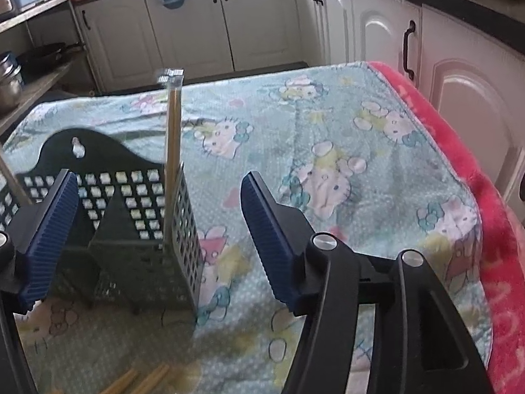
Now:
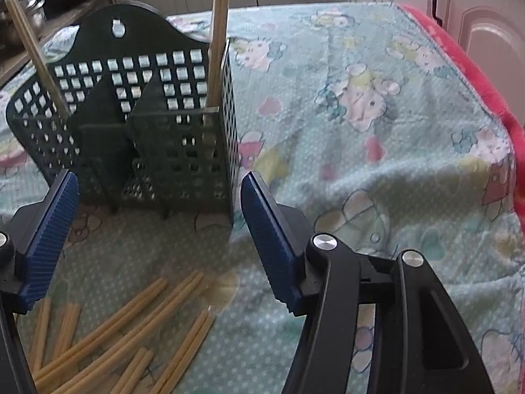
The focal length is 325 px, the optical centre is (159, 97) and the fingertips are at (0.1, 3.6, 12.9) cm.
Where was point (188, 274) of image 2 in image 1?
[157, 366]
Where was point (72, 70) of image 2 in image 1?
[41, 182]
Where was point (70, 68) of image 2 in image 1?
[39, 180]
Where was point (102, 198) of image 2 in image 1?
[77, 296]
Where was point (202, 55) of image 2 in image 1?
[159, 174]
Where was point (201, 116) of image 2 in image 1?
[154, 245]
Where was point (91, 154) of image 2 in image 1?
[62, 265]
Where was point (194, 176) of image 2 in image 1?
[157, 284]
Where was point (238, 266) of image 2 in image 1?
[201, 358]
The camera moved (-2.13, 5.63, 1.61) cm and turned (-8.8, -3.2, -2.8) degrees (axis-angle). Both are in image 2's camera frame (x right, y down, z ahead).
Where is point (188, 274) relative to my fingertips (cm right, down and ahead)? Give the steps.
Same point in image 1: (157, 366)
Lens distortion: too large to triangulate
Estimated depth ≈ 21.2 cm
Right of the camera ≈ 2.1 cm
Down from the camera ≈ 13.0 cm
From the fingertips = (right, down, depth) - fingertips = (2.1, 13.0, 21.2) - (0.1, 3.6, 12.9) = (2.0, 9.4, 8.3) cm
If I closed now, would that point be between the fingertips? no
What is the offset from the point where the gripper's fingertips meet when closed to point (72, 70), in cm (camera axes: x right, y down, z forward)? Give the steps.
Same point in image 1: (41, 182)
Lens distortion: too large to triangulate
Estimated depth ≈ 30.0 cm
Right of the camera ≈ -8.2 cm
Down from the camera ≈ -2.5 cm
From the fingertips = (right, down, depth) - fingertips = (-8.2, -2.5, 30.0) - (0.1, 3.6, 12.9) = (-8.3, -6.1, 17.1) cm
If I closed now, would that point be between the fingertips? no
